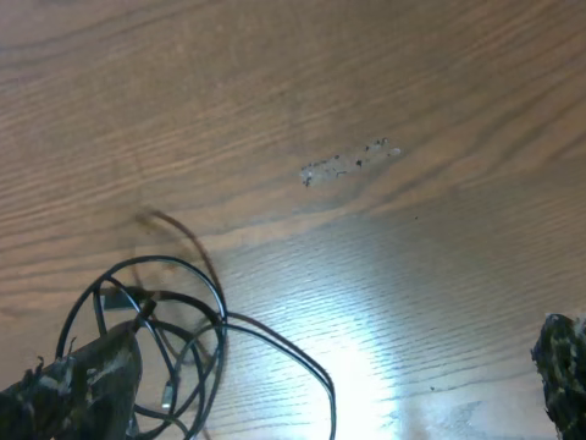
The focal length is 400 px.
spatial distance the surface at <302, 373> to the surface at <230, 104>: 0.235m
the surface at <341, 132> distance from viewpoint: 0.308m
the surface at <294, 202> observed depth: 0.324m
